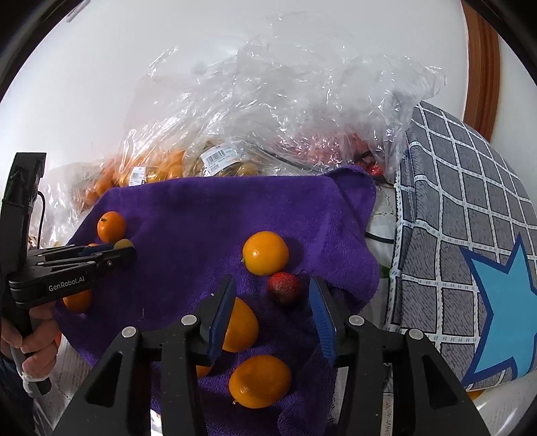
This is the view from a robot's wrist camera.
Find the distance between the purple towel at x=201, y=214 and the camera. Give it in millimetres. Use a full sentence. The depth of the purple towel at x=201, y=214 is 217 mm.
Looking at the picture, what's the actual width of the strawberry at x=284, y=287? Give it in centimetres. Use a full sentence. Width-wise, the strawberry at x=284, y=287 comes in at 2.2 cm.
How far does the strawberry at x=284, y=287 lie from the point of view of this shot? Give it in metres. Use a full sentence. The range from the camera to the strawberry at x=284, y=287 is 0.133 m.
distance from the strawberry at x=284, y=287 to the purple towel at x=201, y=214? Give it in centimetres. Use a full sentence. The strawberry at x=284, y=287 and the purple towel at x=201, y=214 are 13.2 cm apart.
